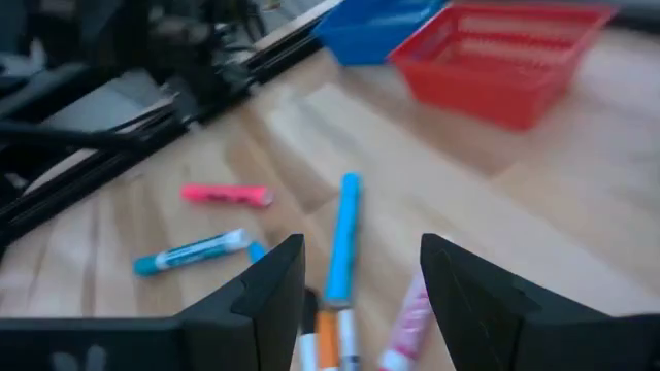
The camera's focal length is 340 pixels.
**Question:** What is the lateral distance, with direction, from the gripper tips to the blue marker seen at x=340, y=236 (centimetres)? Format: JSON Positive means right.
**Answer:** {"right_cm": -0.3}

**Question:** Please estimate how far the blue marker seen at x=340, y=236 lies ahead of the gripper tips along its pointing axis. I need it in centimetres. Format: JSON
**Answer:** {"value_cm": 13.6}

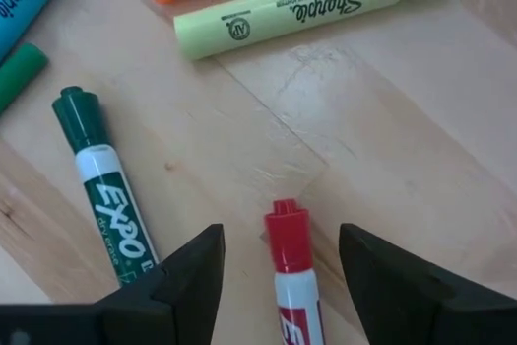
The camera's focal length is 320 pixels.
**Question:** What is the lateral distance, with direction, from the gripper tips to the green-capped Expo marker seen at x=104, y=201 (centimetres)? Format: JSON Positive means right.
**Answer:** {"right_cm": -7.0}

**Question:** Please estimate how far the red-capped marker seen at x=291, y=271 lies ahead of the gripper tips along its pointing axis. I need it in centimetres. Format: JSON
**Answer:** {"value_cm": 0.7}

